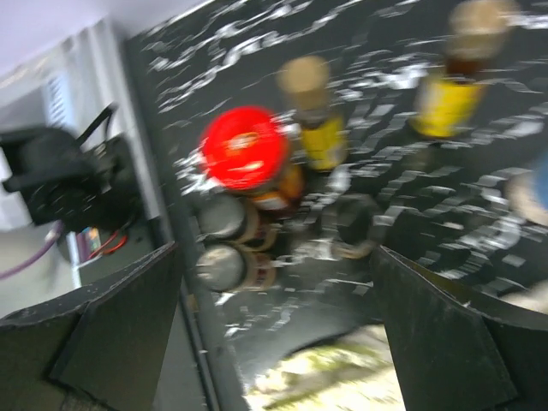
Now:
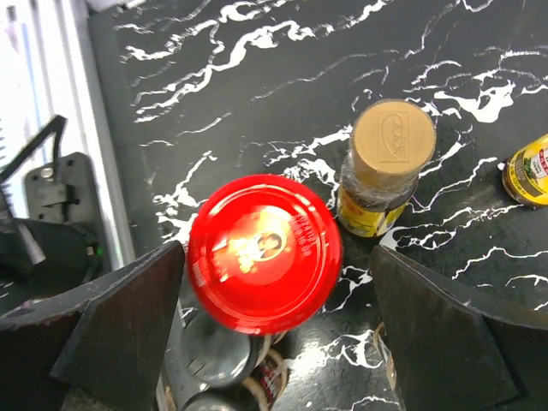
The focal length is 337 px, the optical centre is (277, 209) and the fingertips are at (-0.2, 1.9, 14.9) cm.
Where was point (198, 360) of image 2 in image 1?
[211, 224]
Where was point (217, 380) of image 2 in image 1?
[223, 234]
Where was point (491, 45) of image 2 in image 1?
[411, 37]
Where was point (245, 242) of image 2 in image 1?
[235, 140]
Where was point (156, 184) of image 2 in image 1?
[179, 151]
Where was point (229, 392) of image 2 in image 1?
[231, 244]
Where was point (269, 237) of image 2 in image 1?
[249, 135]
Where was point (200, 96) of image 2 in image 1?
[207, 89]
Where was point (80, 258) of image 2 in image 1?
[125, 204]
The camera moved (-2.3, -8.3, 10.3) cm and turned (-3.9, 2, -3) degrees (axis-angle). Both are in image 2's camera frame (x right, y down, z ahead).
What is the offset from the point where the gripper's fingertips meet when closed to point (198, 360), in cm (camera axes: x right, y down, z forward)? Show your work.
Match in image 1: (211, 224)
Lens distortion: small
With the camera's turn undone = (211, 224) rotated by (3.9, -2, 3) degrees = (199, 197)
Disparity in y = 197 - 360 = -163 px
Pixels from centre = 197 - 209 = -12 px
Depth = (focal length · move down - pixels from centre · move ahead) / disparity = (337 · (-8.3) - (-12) · 10.3) / (-163) = (-2797.1 - (-123.6)) / (-163) = -2673.5 / (-163) = 16.4 cm
Right of the camera ≈ -3.9 cm
Down from the camera ≈ 7.5 cm
Offset = (right, down, depth) - fingertips = (-3.9, 7.5, 16.4) - (-0.2, 1.9, 14.9) = (-3.7, 5.6, 1.5) cm
If I closed now, would that point be between the fingertips? no
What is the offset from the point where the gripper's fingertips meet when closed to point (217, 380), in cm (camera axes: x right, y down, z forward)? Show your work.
Match in image 1: (223, 234)
Lens distortion: small
With the camera's turn undone = (223, 234) rotated by (3.9, -2, 3) degrees = (210, 208)
Disparity in y = 208 - 380 = -172 px
Pixels from centre = 208 - 209 = -1 px
Depth = (focal length · move down - pixels from centre · move ahead) / disparity = (337 · (-8.3) - (-1) · 10.3) / (-172) = (-2797.1 - (-10.3)) / (-172) = -2786.8 / (-172) = 16.2 cm
Right of the camera = (x - centre x) · depth / focal length = (217 - 277) · 16.2 / 337 = -2.9 cm
Down from the camera = (y - centre y) · depth / focal length = (380 - 209) · 16.2 / 337 = 8.2 cm
Offset = (right, down, depth) - fingertips = (-2.9, 8.2, 16.2) - (-0.2, 1.9, 14.9) = (-2.7, 6.3, 1.3) cm
If I closed now, would that point be between the fingertips? no
